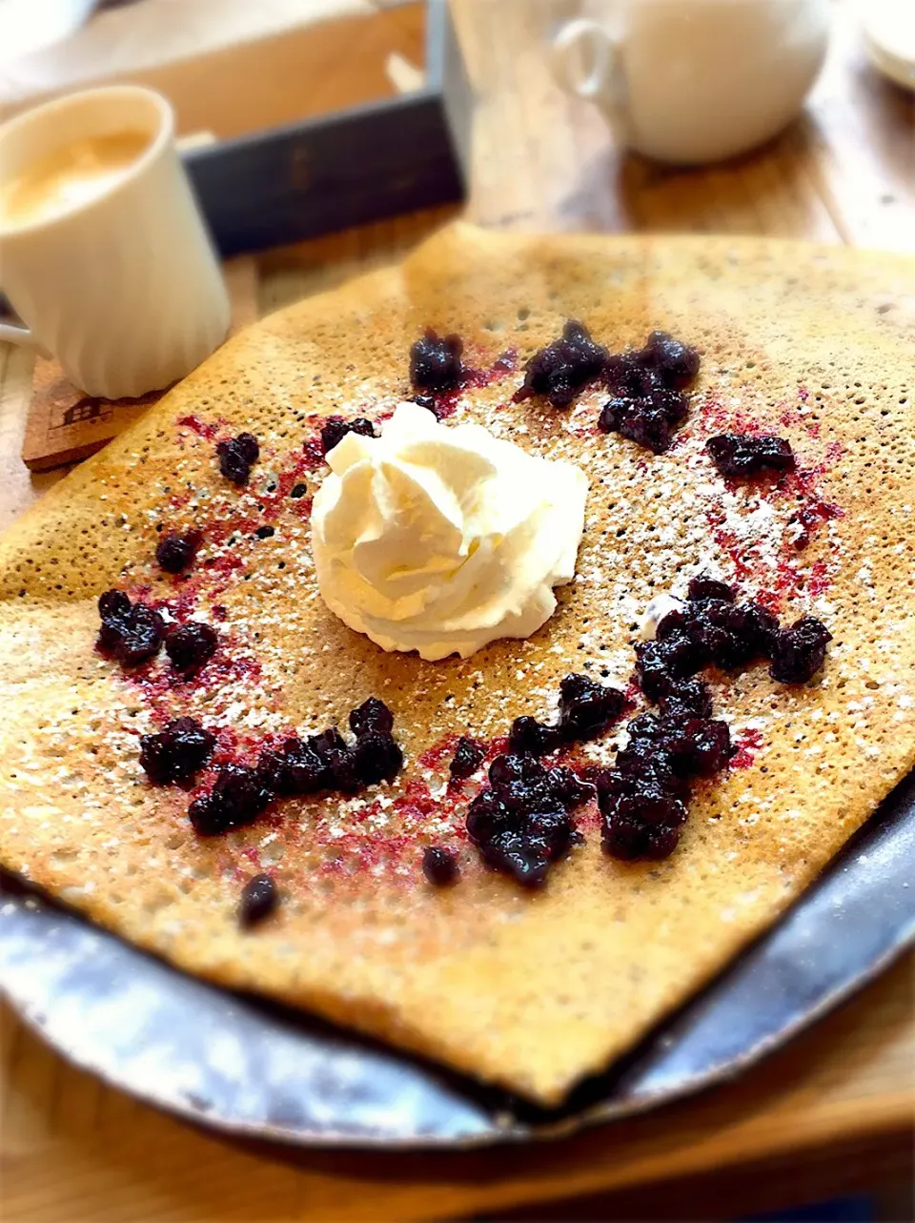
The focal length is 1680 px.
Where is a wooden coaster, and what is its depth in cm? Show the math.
Position in the image: (108, 417)
Opposite edges: (22, 454), (257, 283)
Span in the image = √((257 − 22)² + (454 − 283)²) = 291 px
Actual span ≈ 10.4 cm
Depth = focal length × actual span / span in the image = 1680 × 10.4 / 291 = 60.0 cm
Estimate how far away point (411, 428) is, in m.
0.517
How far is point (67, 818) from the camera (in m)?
0.492
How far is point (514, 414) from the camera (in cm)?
56.5
